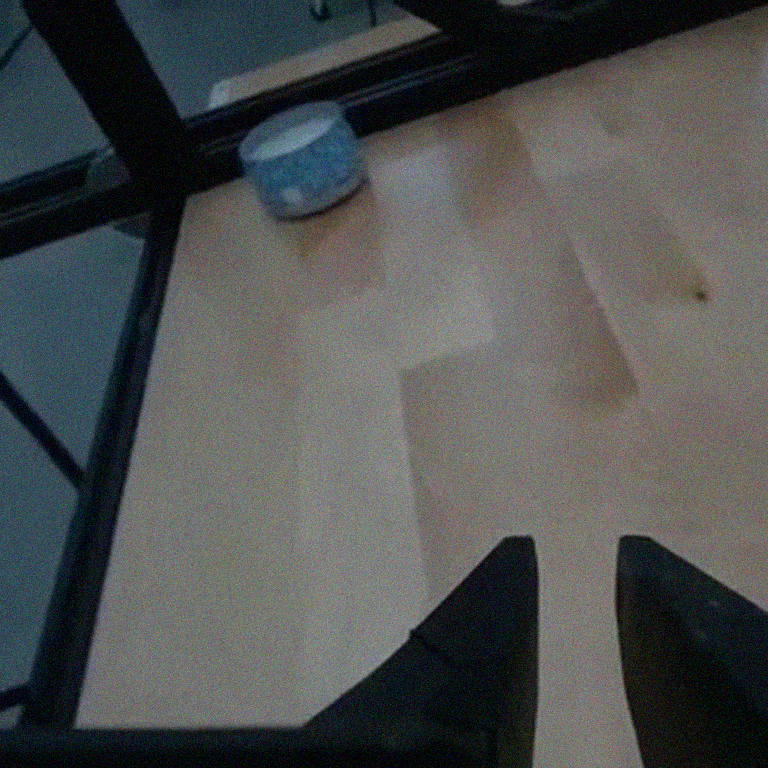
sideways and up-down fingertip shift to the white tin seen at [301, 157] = 12cm to the left; 5cm up
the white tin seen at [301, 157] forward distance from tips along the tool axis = 34cm
